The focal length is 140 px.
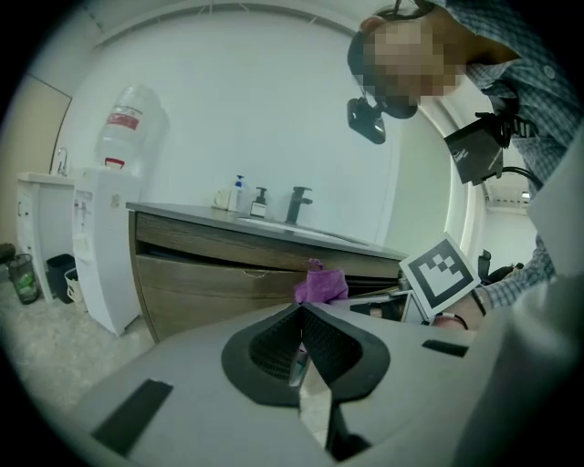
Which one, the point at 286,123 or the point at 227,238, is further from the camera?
the point at 286,123

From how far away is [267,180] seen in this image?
66.3 cm

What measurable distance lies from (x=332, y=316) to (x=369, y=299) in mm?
100

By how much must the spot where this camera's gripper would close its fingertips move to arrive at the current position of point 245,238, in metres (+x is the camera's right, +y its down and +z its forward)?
(-0.093, -0.045, 0.121)

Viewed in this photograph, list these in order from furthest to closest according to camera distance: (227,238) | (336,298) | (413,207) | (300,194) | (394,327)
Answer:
(413,207) > (300,194) > (227,238) > (336,298) > (394,327)

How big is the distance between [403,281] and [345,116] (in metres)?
0.997

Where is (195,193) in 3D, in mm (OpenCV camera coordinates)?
(-500, -202, 592)

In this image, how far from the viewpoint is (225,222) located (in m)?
0.211

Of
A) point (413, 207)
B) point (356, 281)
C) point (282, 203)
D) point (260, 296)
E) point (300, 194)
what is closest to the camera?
point (260, 296)

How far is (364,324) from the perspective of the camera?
0.229ft

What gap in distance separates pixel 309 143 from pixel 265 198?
389 mm

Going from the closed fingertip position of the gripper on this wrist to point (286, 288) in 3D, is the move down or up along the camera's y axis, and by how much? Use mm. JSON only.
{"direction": "down", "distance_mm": 58}

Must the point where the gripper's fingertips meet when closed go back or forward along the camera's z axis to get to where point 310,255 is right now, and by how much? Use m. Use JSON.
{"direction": "forward", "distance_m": 0.155}

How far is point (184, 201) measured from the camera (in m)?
0.585

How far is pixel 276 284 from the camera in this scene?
0.261m

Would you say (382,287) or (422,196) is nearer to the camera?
(382,287)

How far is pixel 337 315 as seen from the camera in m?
0.085

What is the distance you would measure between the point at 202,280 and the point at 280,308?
0.207 metres

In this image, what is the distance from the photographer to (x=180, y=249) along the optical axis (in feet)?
0.668

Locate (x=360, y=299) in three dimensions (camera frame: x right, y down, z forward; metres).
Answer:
(0.085, 0.086, 0.160)

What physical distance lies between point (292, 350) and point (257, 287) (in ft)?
0.588

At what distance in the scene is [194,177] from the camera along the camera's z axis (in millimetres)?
578

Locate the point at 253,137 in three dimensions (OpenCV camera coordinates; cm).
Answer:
(-21.5, -49.6, 60.7)

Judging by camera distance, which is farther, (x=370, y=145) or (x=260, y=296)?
(x=370, y=145)

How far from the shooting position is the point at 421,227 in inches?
42.02

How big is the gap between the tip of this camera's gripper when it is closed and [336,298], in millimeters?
110

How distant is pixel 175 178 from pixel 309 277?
814mm
